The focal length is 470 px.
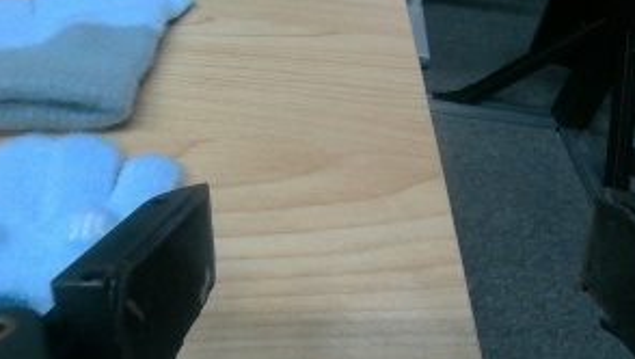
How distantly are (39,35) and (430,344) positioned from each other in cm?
19.7

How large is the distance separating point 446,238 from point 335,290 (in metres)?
0.04

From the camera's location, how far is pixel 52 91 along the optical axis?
16.6 cm

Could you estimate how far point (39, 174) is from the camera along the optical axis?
150mm

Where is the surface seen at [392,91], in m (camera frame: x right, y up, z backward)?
(0.035, 0.040, -0.216)

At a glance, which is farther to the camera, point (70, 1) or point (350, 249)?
point (70, 1)

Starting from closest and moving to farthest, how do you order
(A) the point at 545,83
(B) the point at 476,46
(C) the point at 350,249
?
(C) the point at 350,249 < (A) the point at 545,83 < (B) the point at 476,46

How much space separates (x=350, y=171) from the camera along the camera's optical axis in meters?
0.17

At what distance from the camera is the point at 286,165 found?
0.574ft

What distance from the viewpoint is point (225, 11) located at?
25.6cm

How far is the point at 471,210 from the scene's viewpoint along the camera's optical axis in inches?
39.33

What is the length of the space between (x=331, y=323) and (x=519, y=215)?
0.97 m

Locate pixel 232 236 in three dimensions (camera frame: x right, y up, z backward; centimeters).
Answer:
(-2.6, -1.8, -15.0)

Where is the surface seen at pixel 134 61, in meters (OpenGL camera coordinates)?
(-0.072, 0.047, -0.192)

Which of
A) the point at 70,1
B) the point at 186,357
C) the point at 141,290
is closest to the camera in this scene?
the point at 141,290

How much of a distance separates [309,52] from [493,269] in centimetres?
78.1

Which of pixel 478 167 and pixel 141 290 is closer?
pixel 141 290

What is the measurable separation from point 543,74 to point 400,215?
4.766 ft

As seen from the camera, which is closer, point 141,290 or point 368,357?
point 141,290

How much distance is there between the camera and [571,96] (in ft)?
3.88

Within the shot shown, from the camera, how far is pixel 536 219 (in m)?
0.99

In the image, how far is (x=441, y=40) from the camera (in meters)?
1.51

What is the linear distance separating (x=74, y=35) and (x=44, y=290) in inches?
4.73
